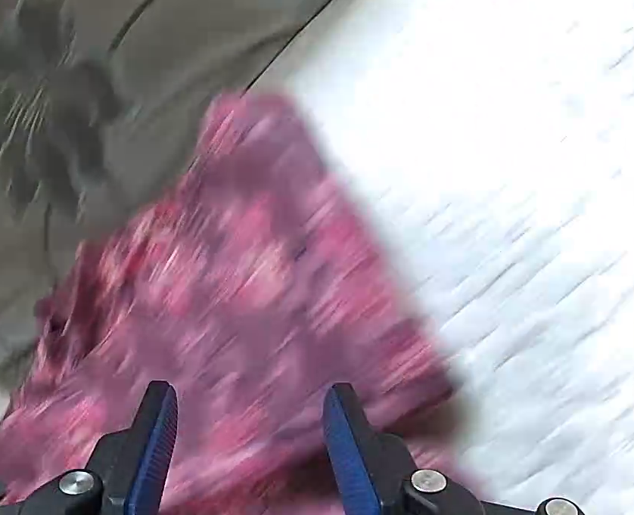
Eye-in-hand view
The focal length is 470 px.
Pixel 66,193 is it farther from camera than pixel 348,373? yep
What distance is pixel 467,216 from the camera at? Roughly 17.5 cm.
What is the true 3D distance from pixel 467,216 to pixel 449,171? Best guess: 2.3 cm.
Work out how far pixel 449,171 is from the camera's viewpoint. I'd estimate 18.6 cm.
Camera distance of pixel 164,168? It's 32.8 cm away.
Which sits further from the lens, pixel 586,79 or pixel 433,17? I'd go with pixel 433,17.
